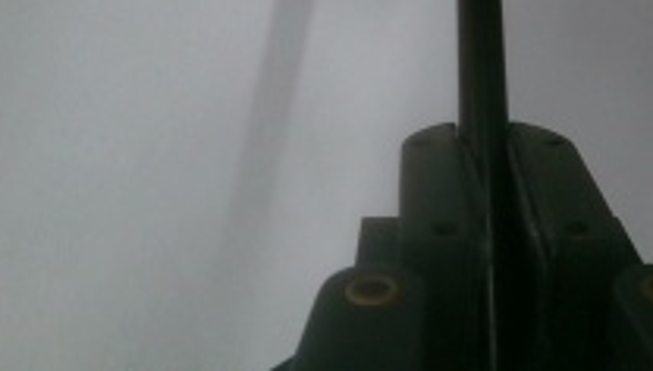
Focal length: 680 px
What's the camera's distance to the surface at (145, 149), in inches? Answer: 6.2 inches
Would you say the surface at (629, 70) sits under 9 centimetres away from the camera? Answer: No
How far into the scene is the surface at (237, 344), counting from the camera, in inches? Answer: 6.0 inches
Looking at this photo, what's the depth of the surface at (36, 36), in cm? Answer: 16.3 centimetres
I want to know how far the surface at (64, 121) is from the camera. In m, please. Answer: 0.159 metres
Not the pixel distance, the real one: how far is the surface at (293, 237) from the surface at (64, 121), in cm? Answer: 5.7 centimetres
